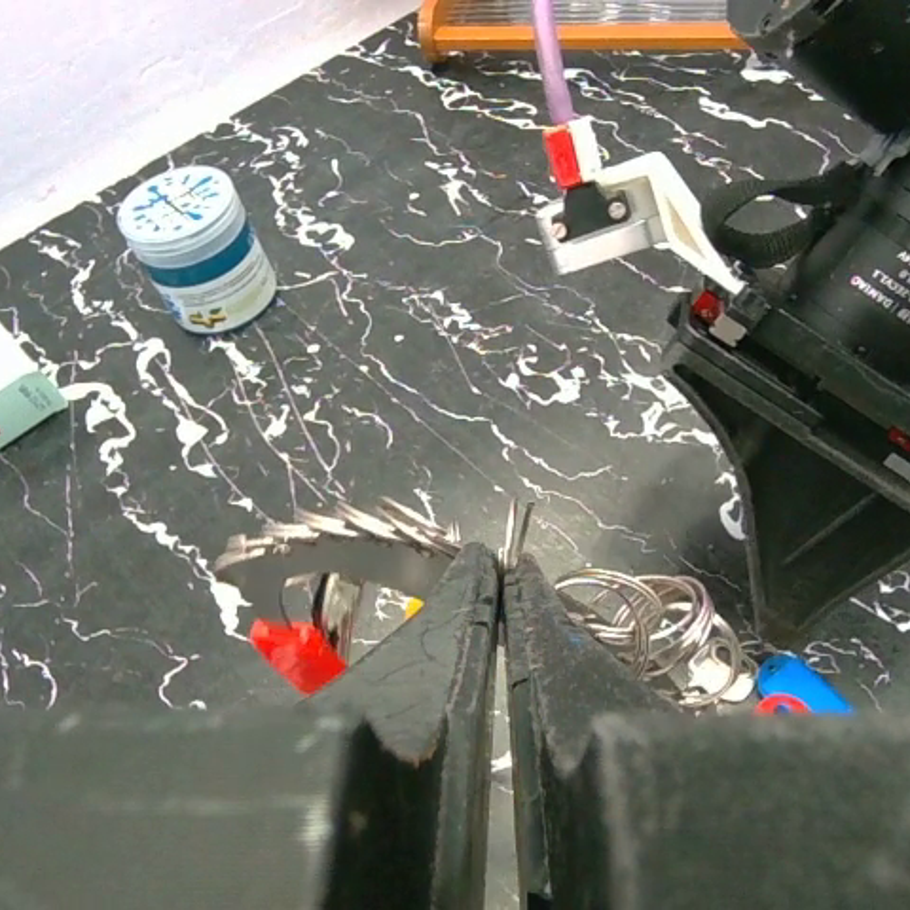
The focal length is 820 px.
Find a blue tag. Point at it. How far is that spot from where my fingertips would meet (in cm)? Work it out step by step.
Where the fingertips would meet: at (499, 561), depth ≈ 14.9 cm
Blue tag: at (785, 677), depth ≈ 31.2 cm
Forward = object depth - fingertip depth = 31.2 - 14.9 = 16.3 cm
Right of the fingertips ≈ 10.7 cm
Down from the fingertips ≈ 6.4 cm
Total distance = √(forward² + right² + down²) = √(16.3² + 10.7² + 6.4²) = 20.5 cm
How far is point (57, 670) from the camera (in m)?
0.362
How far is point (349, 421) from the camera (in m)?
0.423
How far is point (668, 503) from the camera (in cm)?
37.0
